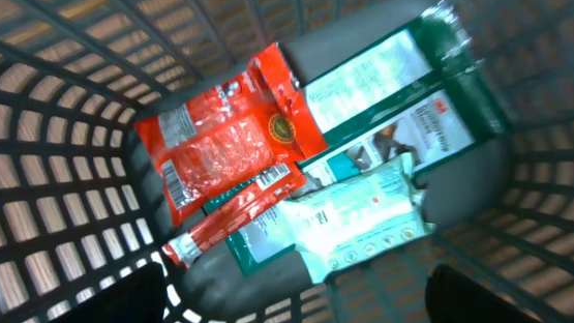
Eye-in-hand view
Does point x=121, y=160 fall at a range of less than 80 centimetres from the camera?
yes

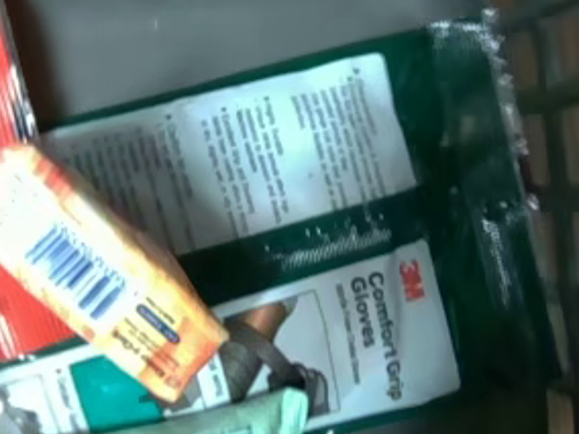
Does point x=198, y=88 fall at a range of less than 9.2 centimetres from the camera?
no

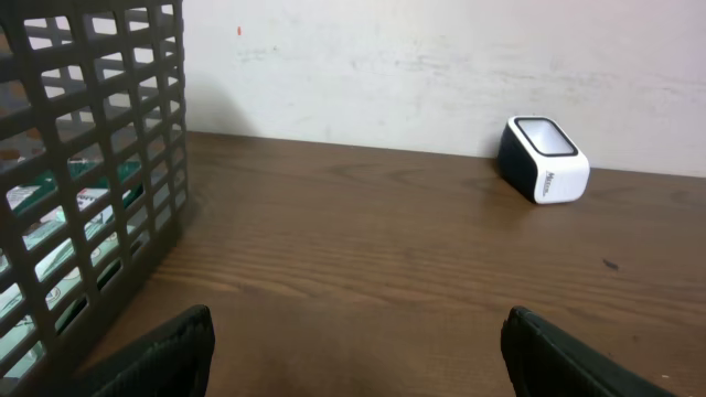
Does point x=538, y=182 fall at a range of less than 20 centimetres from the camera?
no

